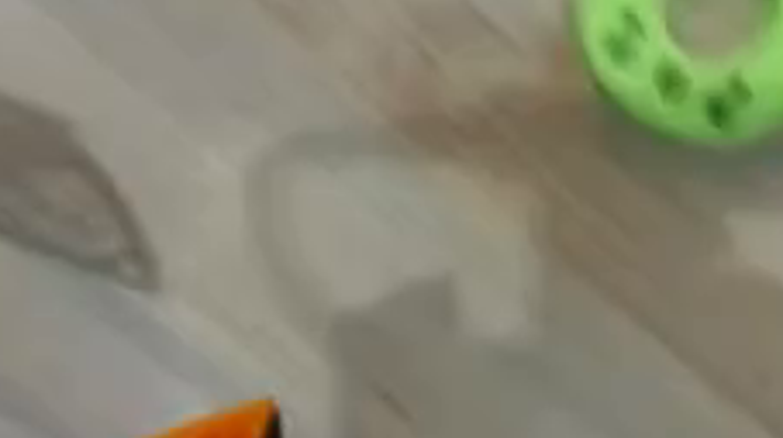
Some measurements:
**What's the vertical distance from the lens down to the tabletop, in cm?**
42.6 cm

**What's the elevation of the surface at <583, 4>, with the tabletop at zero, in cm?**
1.9 cm

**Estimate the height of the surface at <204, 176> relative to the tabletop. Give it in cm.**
0.0 cm

